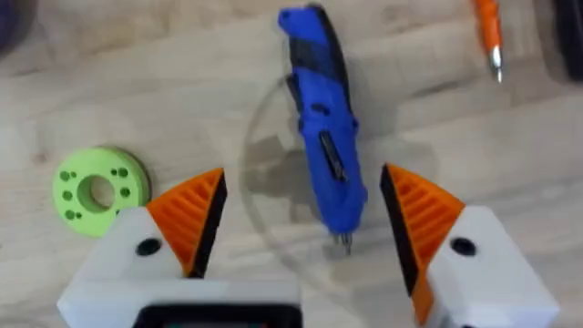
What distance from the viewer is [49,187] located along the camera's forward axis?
1.127 feet

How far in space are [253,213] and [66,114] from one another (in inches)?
8.38

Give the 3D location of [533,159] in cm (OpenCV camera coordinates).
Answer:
(23.9, 0.1, 33.4)

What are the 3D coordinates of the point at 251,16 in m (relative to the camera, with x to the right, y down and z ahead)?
(-0.042, -0.138, 0.322)

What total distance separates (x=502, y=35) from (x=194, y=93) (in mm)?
305

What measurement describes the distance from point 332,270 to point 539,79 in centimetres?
27.9

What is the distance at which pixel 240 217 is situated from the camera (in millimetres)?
344

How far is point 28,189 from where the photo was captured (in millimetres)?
344

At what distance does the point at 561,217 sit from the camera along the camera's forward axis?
339mm

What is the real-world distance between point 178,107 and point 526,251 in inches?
15.11

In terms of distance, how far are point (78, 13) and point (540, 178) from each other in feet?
1.59

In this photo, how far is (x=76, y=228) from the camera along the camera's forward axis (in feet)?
1.08

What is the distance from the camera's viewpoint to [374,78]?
32.7 cm

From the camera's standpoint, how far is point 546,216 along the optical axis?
0.34 meters

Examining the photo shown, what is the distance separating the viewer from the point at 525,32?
32.0 centimetres

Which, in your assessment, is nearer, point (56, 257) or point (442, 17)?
point (442, 17)

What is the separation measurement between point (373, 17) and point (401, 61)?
0.164ft

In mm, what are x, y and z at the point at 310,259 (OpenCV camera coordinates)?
(16, 105, 348)

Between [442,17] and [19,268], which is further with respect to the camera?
[19,268]

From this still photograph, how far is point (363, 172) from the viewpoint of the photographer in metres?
0.34
